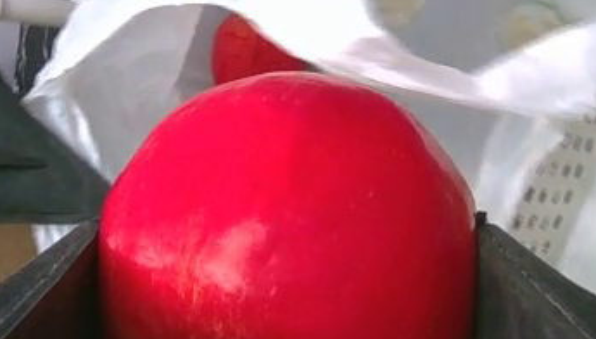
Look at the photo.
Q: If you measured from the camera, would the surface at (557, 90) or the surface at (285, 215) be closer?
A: The surface at (285, 215) is closest.
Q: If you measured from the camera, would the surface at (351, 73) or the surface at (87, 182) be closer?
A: The surface at (351, 73) is closest.
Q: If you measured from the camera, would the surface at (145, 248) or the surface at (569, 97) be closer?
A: The surface at (145, 248) is closest.
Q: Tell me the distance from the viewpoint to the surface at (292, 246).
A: Somewhere near 0.115 m.
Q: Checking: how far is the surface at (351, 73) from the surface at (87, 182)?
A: Straight line: 0.149 m.
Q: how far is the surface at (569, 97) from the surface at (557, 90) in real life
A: Around 0.003 m, point to point.
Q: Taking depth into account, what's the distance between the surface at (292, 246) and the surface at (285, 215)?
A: That's roughly 0.005 m.
